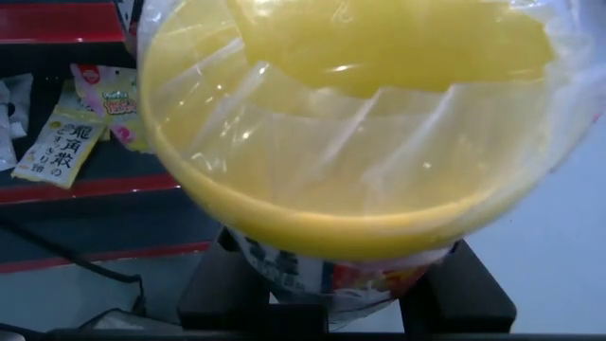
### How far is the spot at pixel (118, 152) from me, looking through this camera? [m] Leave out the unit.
0.71

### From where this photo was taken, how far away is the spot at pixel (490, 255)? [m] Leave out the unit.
1.28

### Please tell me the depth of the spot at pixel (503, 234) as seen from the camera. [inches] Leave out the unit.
52

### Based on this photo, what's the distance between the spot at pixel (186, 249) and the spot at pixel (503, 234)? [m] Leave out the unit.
1.29

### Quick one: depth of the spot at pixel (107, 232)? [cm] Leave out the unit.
103

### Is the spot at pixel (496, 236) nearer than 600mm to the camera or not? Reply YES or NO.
NO.

